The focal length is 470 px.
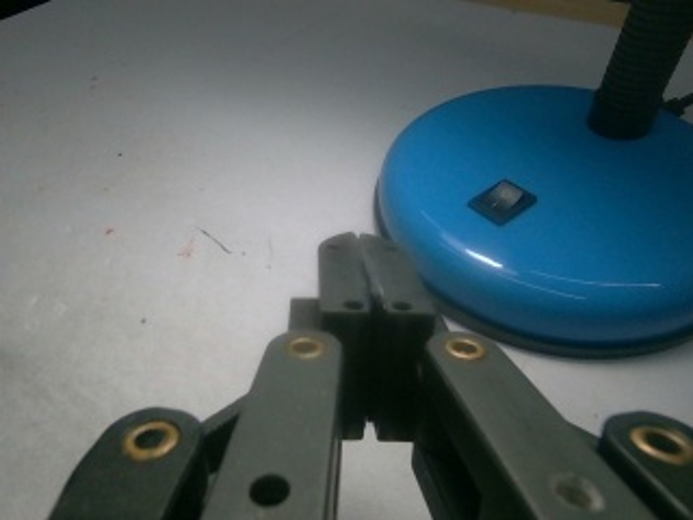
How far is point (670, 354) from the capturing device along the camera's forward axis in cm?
16.1

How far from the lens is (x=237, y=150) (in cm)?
25.3

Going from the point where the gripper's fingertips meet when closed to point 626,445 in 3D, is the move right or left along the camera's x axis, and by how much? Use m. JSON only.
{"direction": "right", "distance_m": 0.031}

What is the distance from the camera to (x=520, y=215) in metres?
0.17

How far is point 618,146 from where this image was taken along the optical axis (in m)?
0.20

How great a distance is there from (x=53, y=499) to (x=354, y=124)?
216 millimetres

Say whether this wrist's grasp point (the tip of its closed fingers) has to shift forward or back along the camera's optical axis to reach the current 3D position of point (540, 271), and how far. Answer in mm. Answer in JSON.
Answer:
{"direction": "forward", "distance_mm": 42}

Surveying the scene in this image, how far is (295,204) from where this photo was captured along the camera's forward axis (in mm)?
220

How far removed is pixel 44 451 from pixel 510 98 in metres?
0.23

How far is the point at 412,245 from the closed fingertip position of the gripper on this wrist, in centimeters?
6.8

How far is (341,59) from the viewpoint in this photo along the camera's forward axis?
1.043 ft

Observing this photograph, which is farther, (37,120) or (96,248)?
(37,120)

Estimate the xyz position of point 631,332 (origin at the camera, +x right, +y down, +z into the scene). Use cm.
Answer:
(9.0, 2.3, 15.4)

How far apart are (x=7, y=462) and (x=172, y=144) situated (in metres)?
0.17

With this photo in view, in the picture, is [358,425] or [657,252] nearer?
[358,425]

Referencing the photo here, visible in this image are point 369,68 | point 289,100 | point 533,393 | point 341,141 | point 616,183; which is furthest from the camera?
point 369,68

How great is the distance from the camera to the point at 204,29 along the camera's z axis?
0.37 m

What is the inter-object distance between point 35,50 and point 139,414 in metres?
0.41

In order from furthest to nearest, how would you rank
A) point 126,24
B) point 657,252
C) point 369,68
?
point 126,24, point 369,68, point 657,252

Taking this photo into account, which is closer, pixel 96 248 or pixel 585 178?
pixel 585 178

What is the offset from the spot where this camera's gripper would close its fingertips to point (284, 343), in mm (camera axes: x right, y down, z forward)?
(-12, 7, -39)

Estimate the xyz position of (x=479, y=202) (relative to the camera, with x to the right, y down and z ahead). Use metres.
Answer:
(0.049, -0.021, 0.176)

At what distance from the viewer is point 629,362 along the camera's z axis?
15.9cm

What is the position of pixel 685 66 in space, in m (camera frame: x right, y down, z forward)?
(0.197, -0.113, 0.285)

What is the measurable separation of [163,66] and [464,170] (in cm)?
24.5

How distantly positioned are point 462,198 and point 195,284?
11.0 cm

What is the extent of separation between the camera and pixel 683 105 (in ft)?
0.76
